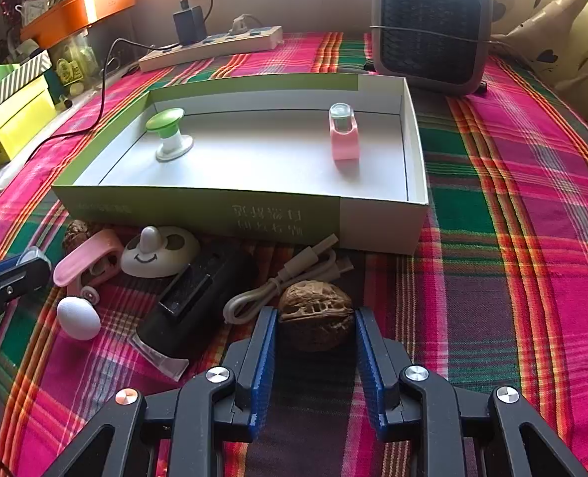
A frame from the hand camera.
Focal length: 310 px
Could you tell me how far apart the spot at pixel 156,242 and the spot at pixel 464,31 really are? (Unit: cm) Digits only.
29.4
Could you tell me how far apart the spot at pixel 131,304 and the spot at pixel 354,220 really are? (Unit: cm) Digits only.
12.2
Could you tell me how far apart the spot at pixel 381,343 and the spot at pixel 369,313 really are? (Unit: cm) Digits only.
2.0
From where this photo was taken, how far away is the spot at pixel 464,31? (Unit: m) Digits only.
0.198
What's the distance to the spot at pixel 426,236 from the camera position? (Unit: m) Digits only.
0.152
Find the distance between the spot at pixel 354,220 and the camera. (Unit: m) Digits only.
0.131
